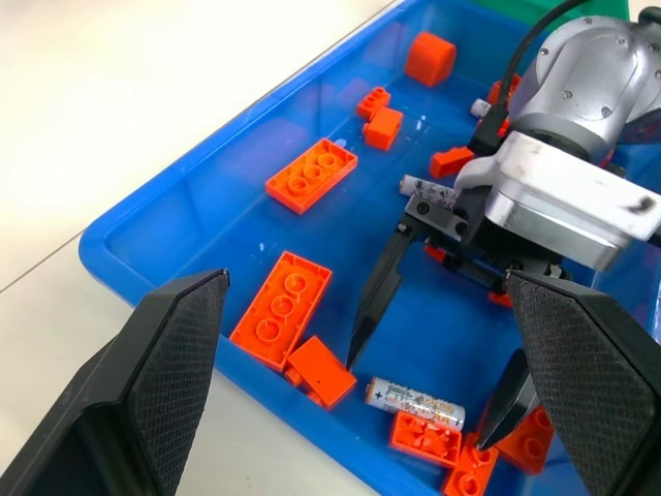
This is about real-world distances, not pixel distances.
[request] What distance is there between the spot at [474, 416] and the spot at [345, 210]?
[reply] 14.0 cm
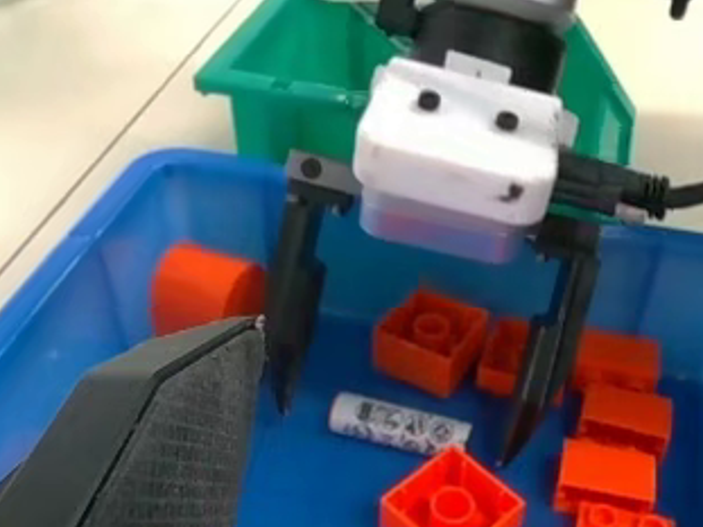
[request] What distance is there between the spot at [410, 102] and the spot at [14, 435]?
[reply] 14.5 cm
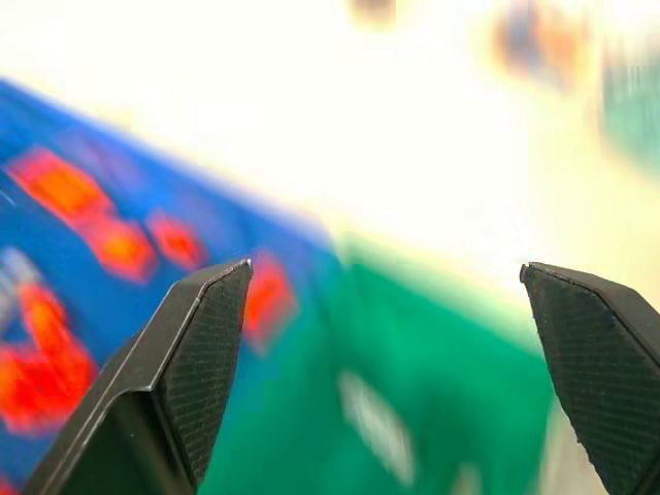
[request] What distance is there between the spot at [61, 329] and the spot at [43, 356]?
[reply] 1.5 cm
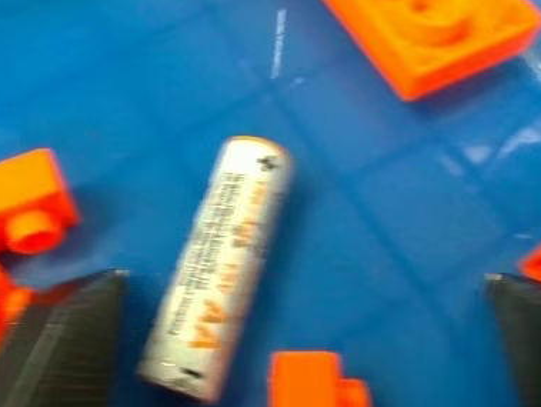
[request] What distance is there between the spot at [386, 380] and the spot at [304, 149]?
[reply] 4.9 cm
